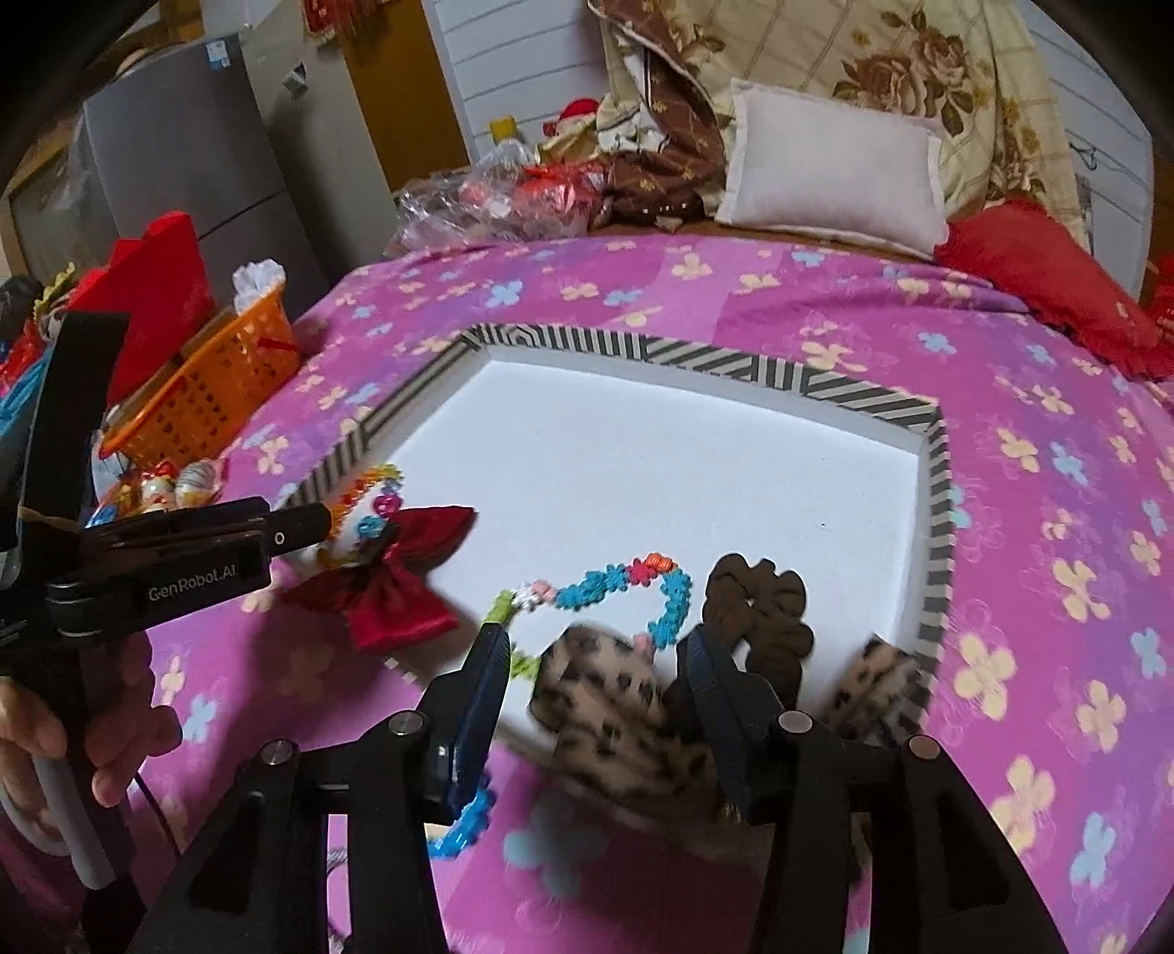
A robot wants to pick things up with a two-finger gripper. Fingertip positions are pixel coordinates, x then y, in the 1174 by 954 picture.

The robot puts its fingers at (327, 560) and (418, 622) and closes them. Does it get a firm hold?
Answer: No

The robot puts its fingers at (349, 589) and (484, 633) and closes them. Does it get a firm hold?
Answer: No

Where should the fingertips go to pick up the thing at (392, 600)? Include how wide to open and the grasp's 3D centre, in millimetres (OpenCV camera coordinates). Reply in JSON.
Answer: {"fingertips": [[382, 684], [436, 575]], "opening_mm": 58, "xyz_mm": [-81, 48, 188]}

